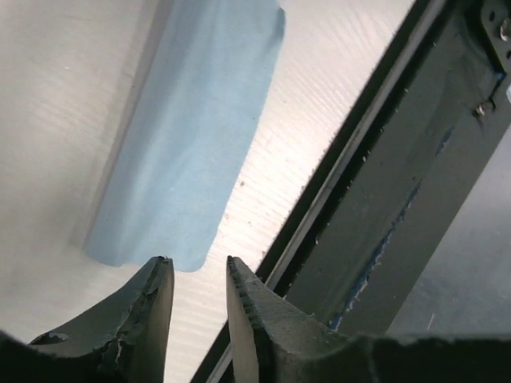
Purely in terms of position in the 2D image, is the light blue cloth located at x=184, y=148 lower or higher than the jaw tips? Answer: higher
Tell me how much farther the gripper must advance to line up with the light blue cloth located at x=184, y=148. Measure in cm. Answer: 6.3
